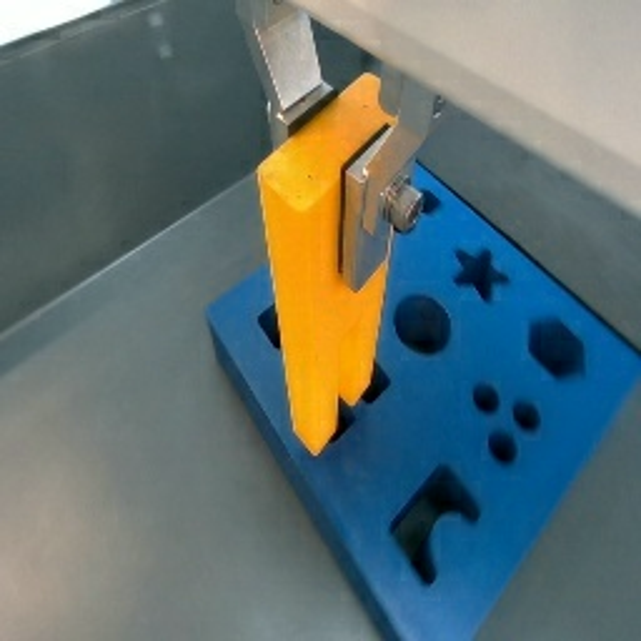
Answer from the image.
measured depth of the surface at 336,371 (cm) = 19.2
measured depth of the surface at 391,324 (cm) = 29.1
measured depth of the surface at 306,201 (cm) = 11.5
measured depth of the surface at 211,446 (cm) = 29.8
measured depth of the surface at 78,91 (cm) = 31.8
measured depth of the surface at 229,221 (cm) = 41.0
